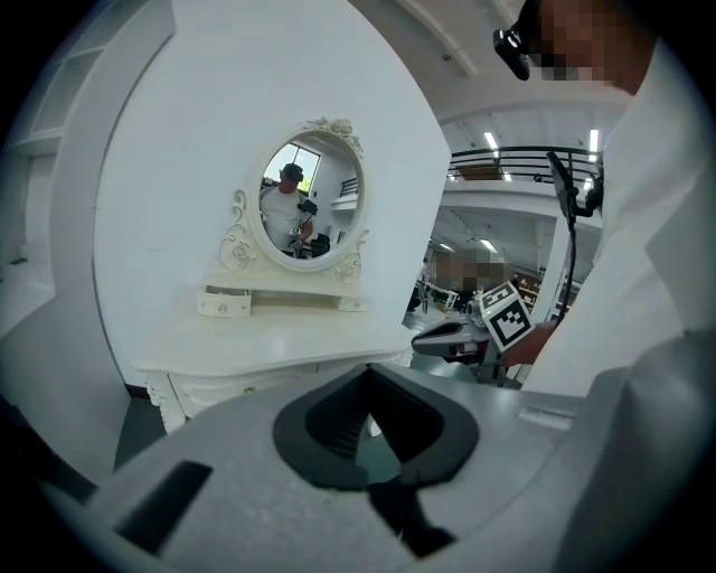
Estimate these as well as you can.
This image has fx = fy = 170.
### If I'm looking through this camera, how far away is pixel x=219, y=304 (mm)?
448 millimetres

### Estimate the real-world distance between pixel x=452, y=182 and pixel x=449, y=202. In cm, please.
41 centimetres

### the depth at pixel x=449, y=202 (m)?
3.16 metres

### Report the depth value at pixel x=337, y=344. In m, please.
0.57 metres

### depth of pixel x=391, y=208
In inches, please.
39 inches

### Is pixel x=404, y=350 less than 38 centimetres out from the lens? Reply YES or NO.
NO

